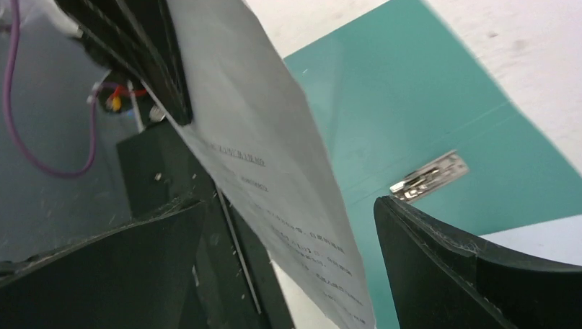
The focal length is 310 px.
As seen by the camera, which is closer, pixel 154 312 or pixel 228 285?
pixel 154 312

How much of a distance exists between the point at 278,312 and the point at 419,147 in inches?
11.23

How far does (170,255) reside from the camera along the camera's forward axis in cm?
11.1

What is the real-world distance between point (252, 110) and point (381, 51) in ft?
1.342

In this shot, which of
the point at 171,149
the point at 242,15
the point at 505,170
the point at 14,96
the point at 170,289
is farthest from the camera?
the point at 14,96

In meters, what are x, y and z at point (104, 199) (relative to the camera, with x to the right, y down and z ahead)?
(-0.289, 0.055, 0.487)

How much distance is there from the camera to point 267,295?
1.335ft

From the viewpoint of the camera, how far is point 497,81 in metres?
0.423

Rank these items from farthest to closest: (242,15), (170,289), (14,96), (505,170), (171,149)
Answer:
(14,96), (171,149), (505,170), (170,289), (242,15)

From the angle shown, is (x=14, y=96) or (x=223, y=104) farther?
(x=14, y=96)

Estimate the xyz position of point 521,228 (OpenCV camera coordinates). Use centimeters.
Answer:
(27.9, 7.8, 37.1)

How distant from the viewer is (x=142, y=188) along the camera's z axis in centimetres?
47.7

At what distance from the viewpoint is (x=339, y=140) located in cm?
43.9

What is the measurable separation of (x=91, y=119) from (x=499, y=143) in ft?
2.048

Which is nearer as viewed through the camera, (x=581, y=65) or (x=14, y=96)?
(x=581, y=65)

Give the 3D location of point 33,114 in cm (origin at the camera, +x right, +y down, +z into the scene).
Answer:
(-46.6, -9.0, 56.5)

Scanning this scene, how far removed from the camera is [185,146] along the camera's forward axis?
0.481m

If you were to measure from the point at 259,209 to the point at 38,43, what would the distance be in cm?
69.4

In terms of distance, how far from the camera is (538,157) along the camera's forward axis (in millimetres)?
387

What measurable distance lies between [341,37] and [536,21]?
27.7 centimetres

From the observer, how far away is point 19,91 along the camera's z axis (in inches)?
23.14

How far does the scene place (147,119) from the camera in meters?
0.505

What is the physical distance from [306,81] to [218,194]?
21.1 cm
